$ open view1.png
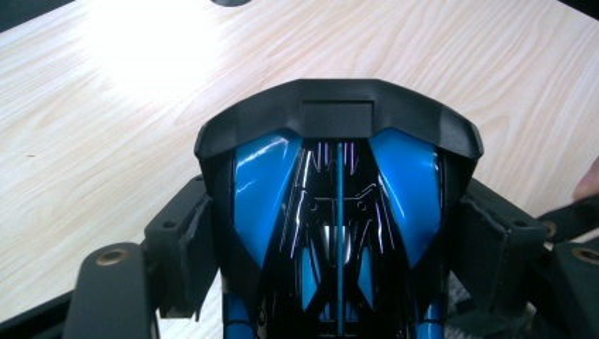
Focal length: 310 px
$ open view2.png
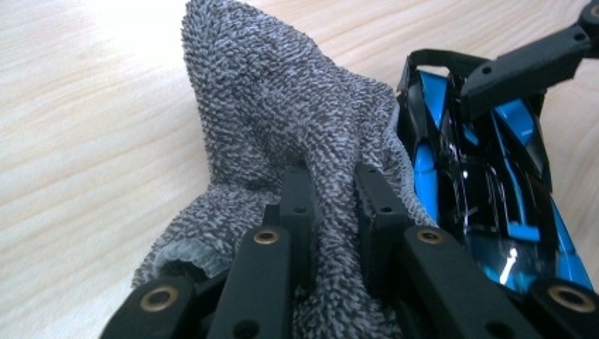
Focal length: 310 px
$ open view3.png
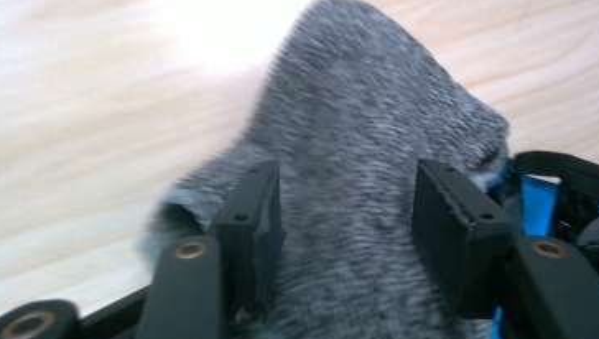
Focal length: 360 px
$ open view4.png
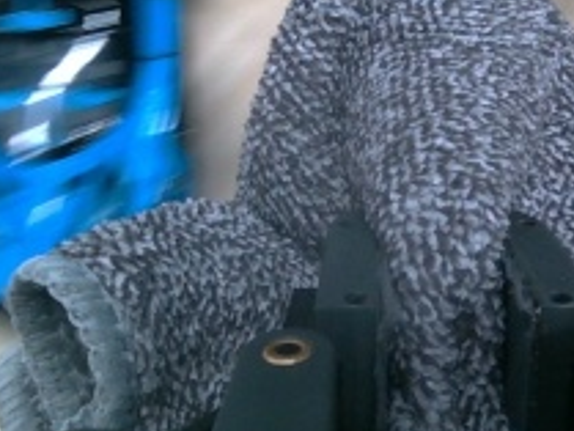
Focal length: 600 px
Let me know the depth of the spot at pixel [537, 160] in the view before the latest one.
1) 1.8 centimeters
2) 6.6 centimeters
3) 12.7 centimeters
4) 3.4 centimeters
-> 3
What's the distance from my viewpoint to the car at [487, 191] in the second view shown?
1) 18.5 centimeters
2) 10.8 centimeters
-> 2
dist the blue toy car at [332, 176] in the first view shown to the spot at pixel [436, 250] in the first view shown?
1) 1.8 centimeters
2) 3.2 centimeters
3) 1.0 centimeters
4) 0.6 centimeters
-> 2
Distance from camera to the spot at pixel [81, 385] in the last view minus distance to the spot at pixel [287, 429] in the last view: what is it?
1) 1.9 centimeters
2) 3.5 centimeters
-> 2
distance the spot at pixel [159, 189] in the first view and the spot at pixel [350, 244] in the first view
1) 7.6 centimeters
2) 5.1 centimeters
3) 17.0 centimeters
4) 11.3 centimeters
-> 3
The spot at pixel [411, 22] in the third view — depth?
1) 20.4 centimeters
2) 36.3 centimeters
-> 1
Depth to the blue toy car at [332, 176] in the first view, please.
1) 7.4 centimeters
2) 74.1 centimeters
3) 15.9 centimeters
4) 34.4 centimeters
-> 1
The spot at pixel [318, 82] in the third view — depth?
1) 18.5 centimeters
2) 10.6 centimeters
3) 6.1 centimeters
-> 2
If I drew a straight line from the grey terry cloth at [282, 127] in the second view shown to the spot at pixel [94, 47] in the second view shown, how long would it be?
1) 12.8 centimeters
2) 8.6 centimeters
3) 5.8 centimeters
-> 1
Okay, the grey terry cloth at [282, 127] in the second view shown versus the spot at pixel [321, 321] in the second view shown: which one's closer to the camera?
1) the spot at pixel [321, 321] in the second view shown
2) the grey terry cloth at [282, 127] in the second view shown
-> 1
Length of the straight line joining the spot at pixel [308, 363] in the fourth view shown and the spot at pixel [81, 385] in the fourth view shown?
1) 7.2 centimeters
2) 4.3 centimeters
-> 2
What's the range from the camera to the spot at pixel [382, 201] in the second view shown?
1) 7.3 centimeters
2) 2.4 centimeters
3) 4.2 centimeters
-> 1
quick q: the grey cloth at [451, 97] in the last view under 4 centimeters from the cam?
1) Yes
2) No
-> 2
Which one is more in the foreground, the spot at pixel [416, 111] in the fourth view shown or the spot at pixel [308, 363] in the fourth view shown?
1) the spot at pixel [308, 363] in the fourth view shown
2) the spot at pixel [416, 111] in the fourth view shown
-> 1
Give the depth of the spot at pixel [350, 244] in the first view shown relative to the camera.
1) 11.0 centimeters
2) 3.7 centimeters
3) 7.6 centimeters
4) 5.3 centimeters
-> 3
